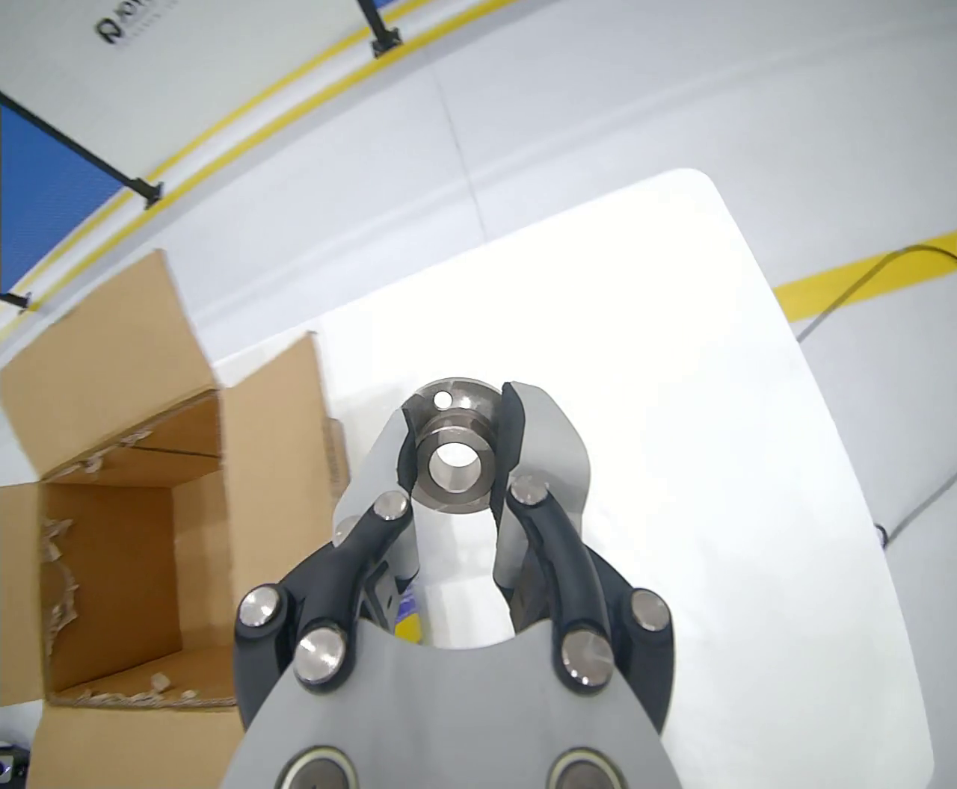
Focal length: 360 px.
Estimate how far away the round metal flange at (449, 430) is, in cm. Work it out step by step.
Physical size: about 4.6 cm
Opposite edges: (444, 511), (453, 378)
Size in the image = sqrt((453 - 444)^2 + (511 - 378)^2) = 133 px
Distance = focal length * physical size / size in the image = 360 * 4.6 / 133 = 12.5 cm
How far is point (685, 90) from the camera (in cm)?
98.0
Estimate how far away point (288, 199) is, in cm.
140.2
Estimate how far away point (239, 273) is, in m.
1.371
